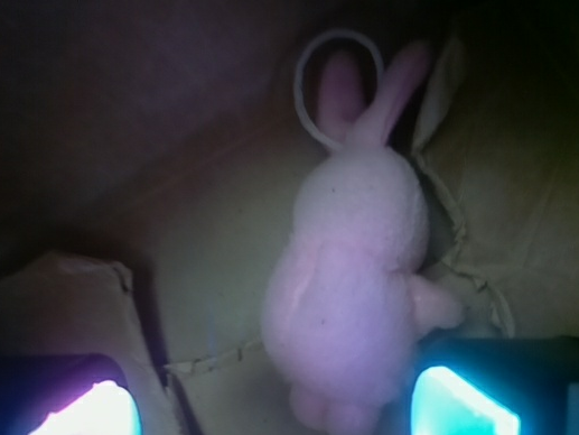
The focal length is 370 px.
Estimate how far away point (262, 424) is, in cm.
12.1
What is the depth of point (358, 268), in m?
0.086
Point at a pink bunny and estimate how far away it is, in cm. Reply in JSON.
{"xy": [349, 306], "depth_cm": 8.5}
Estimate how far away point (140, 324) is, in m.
0.128
